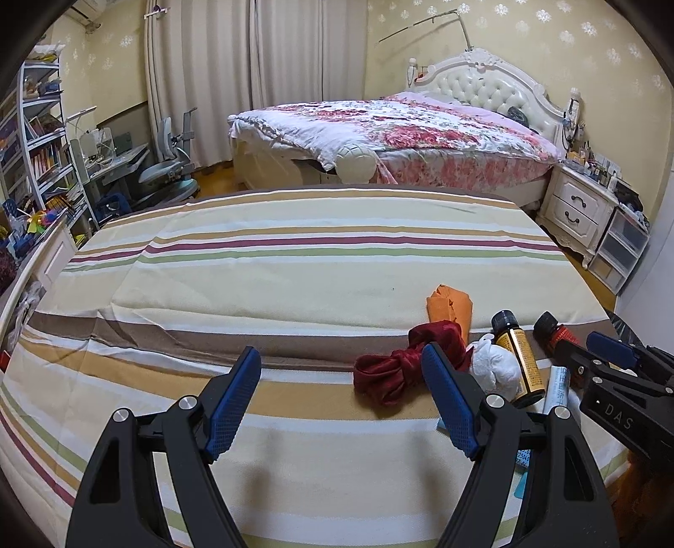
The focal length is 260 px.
- d_depth(the spot at (381, 86), the spot at (461, 102)): 0.830 m
- the spot at (360, 428) distance from lens: 0.127 m
- range to the spot at (138, 309): 0.187 m
- depth of the spot at (501, 401): 0.067 m
- est. distance the spot at (381, 86) to the spot at (461, 102): 1.315 m
- depth diff the spot at (479, 313) - the spot at (418, 394): 0.044 m
